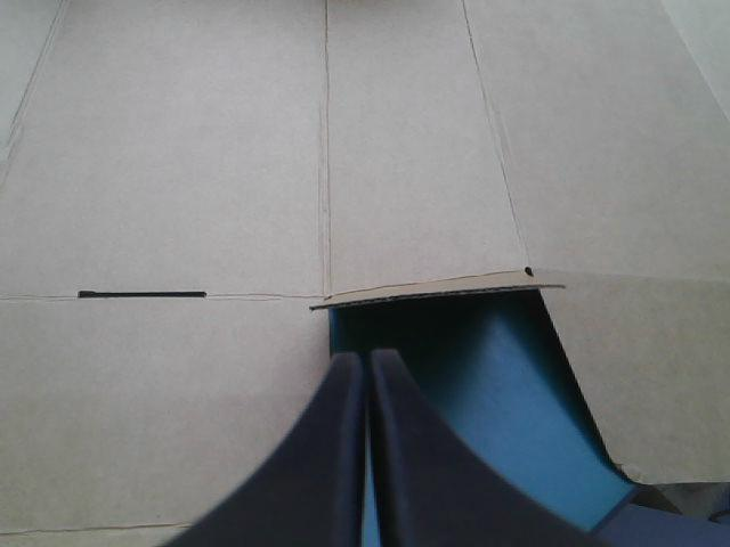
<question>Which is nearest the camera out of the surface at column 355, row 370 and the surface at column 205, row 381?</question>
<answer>the surface at column 355, row 370</answer>
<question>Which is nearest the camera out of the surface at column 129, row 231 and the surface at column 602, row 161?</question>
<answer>the surface at column 129, row 231</answer>
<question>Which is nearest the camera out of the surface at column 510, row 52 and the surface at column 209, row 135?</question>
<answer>the surface at column 209, row 135</answer>
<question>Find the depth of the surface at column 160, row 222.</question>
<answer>0.292 m</answer>
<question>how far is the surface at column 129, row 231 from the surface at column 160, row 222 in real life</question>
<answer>0.015 m</answer>
